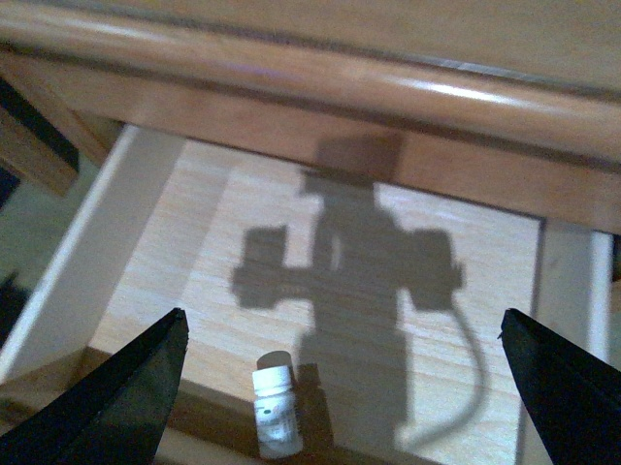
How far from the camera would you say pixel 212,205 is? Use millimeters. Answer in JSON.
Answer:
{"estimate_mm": 349}
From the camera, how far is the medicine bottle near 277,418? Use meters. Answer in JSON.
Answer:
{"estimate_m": 0.259}
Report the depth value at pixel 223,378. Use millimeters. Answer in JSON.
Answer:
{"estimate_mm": 291}
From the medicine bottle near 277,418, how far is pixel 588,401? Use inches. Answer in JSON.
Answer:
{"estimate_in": 8.7}
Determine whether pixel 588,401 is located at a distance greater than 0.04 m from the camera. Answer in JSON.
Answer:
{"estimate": true}
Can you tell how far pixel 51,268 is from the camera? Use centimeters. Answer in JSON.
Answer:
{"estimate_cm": 25.3}
